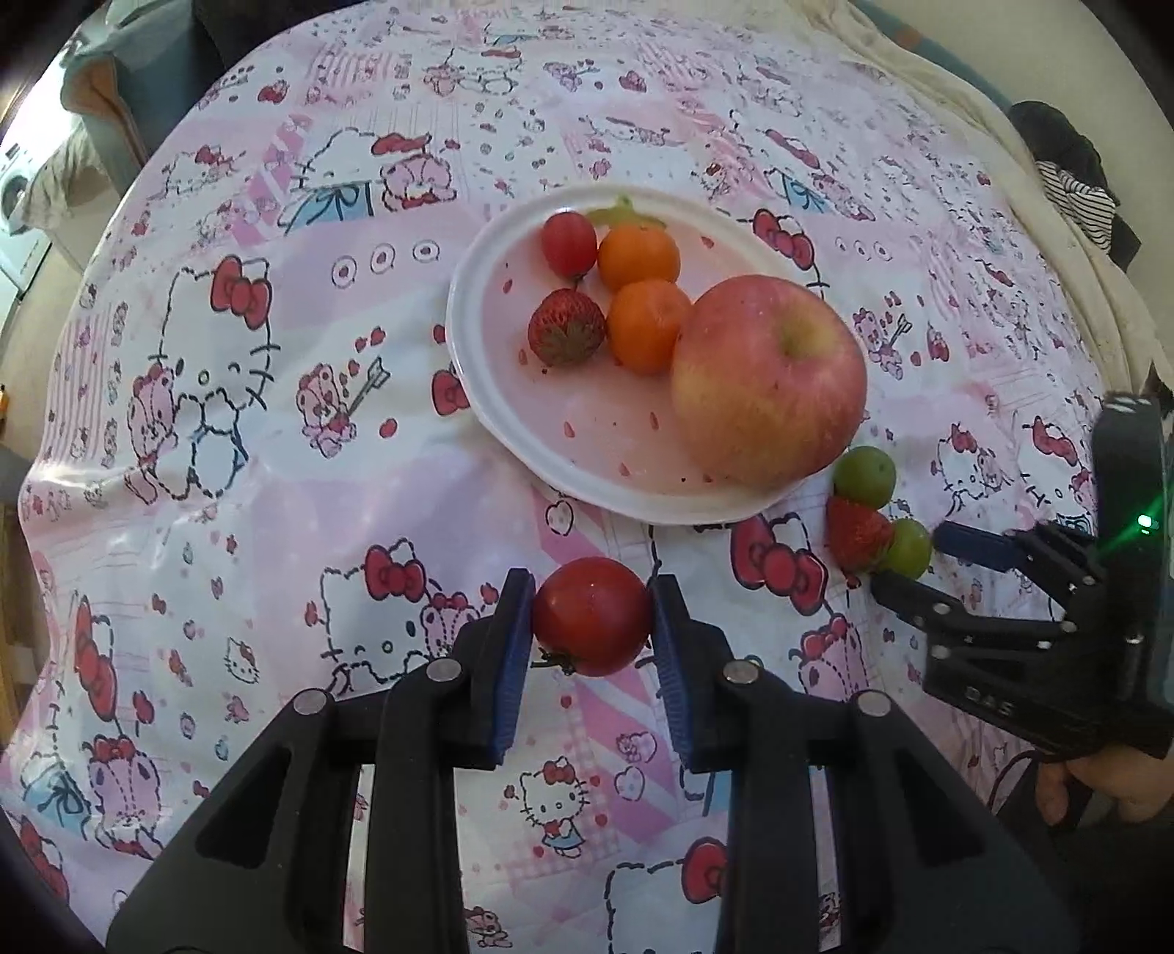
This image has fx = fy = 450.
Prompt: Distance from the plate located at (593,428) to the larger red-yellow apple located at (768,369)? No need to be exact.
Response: 9 centimetres

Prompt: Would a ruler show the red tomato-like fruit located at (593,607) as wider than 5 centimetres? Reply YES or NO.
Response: NO

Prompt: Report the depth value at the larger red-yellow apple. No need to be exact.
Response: 14 centimetres

